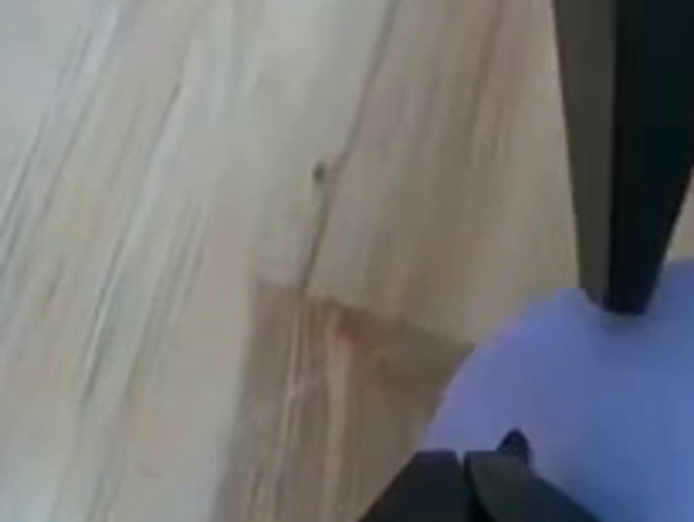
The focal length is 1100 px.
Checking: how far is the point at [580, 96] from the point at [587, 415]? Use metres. Straight line: 0.03 m.
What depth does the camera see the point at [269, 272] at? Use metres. I'd say 0.19 m.
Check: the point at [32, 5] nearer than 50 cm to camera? Yes.
